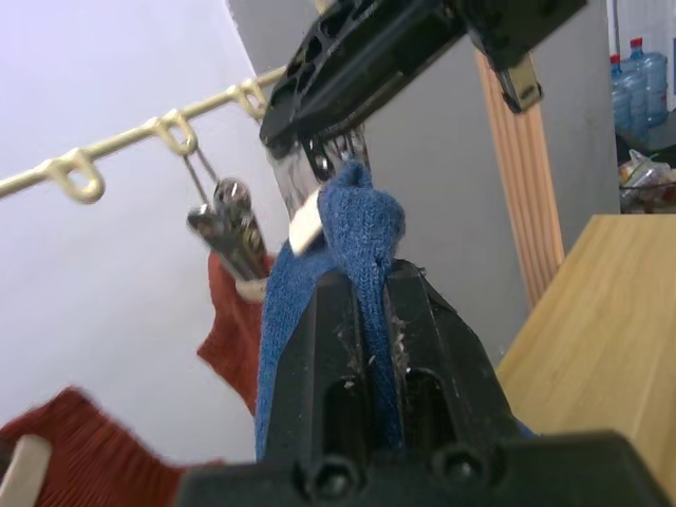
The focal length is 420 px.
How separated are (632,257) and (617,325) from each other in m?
0.101

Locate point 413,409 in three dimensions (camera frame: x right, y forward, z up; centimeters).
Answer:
(1.1, 6.5, -2.4)

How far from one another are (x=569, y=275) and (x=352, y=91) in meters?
0.342

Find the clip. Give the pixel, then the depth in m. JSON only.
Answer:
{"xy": [313, 173], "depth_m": 0.142}

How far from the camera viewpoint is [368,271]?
0.086 meters

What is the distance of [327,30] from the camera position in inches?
4.86

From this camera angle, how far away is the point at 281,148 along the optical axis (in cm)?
14.2

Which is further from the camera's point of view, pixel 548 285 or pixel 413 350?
pixel 548 285

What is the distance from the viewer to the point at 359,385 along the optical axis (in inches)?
2.54

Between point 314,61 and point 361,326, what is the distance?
8.8 centimetres

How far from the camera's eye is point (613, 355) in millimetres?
290

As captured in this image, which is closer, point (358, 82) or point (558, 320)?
point (358, 82)

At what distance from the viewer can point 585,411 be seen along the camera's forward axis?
0.259 metres

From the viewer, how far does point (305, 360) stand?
70 millimetres

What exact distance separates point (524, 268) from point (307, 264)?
349 millimetres

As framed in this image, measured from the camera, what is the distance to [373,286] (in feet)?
0.277

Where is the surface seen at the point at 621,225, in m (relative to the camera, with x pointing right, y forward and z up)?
(0.289, 0.425, 0.026)

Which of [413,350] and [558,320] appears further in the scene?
[558,320]
